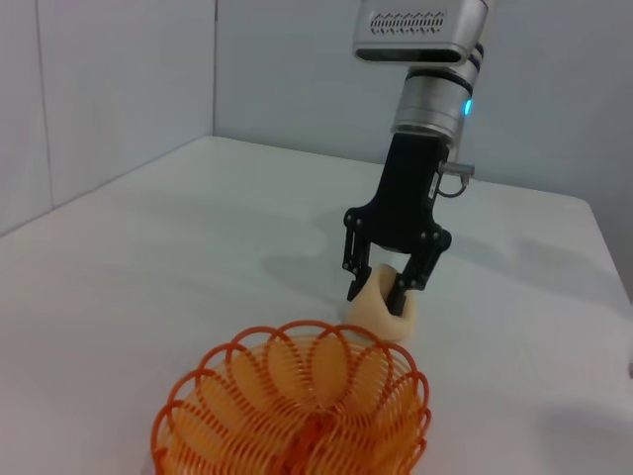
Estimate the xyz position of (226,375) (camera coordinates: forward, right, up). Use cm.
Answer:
(37.0, -5.1, -8.3)

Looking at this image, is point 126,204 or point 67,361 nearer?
point 67,361

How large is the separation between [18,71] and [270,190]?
32.1cm

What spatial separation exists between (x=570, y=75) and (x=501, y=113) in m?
0.10

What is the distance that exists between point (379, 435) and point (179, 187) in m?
0.48

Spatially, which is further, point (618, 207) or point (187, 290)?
point (618, 207)

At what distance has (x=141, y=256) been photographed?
1.894 feet

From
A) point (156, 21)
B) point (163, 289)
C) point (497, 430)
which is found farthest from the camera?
point (156, 21)

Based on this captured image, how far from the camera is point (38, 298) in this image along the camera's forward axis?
49.5 cm

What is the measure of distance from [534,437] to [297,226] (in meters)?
0.36

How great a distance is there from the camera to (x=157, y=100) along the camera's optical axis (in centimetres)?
80.4

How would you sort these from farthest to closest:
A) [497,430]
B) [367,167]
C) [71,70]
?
[367,167], [71,70], [497,430]

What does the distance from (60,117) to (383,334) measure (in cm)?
40.4

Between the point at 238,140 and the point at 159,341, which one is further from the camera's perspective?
the point at 238,140

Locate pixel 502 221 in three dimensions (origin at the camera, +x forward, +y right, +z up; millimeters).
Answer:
(760, 242, 24)

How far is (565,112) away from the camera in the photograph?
33.14 inches

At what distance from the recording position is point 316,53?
34.90 inches

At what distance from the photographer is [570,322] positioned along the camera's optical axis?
1.787 feet

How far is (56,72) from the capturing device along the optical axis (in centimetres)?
61.1

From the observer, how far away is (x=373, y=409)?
38.6 centimetres

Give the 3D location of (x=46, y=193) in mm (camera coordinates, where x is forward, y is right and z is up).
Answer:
(635, -275, 49)

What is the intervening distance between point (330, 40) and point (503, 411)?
2.022ft

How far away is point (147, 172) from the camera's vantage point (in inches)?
31.25
